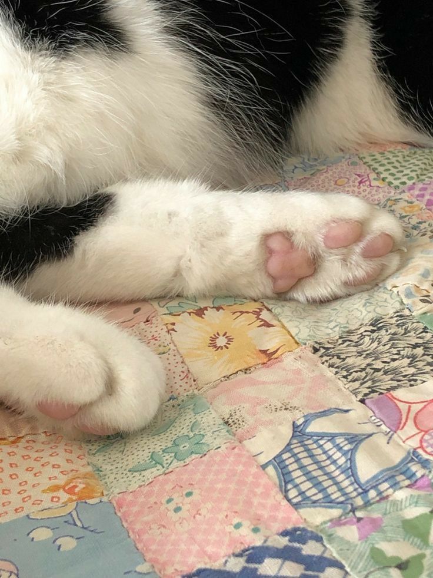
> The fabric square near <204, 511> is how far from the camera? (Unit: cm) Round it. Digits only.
30
